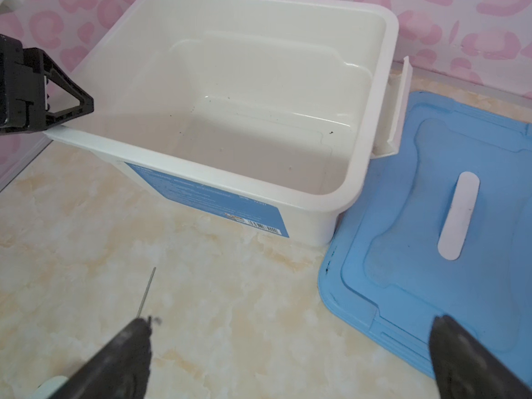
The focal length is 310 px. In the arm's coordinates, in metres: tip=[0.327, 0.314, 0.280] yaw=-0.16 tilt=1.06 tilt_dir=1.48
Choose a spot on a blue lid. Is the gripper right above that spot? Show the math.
Blue lid: pixel (387, 278)
Where the gripper would land: (318, 364)
Error right in the image ≈ 0.081 m
Error up in the image ≈ 0.074 m
Image right, in the arm's axes = (cos(yaw), sin(yaw)) = (cos(-0.16), sin(-0.16)) = (0.987, -0.159)
Image up, in the arm's axes = (-sin(yaw), cos(yaw)) = (0.159, 0.987)
Move = error right * image right + error up * image up = 0.081 * (0.987, -0.159) + 0.074 * (0.159, 0.987) = (0.092, 0.060) m
Goal = tip + move = (0.327, 0.314) + (0.092, 0.060) = (0.419, 0.374) m
Length of the move = sqrt(0.092^2 + 0.060^2) = 0.110 m
Lined up (within 0.02 m)? 0.110 >= 0.02, so no
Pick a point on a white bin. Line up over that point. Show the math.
White bin: pixel (241, 88)
Where the gripper would land: (318, 364)
Error right in the image ≈ -0.100 m
Error up in the image ≈ 0.349 m
Image right, in the arm's axes = (cos(yaw), sin(yaw)) = (cos(-0.16), sin(-0.16)) = (0.987, -0.159)
Image up, in the arm's axes = (-sin(yaw), cos(yaw)) = (0.159, 0.987)
Move = error right * image right + error up * image up = -0.100 * (0.987, -0.159) + 0.349 * (0.159, 0.987) = (-0.043, 0.360) m
Goal = tip + move = (0.327, 0.314) + (-0.043, 0.360) = (0.284, 0.674) m
Length of the move = sqrt((-0.043)^2 + 0.360^2) = 0.363 m
Lined up already (within 0.02 m)? 0.363 >= 0.02, so no
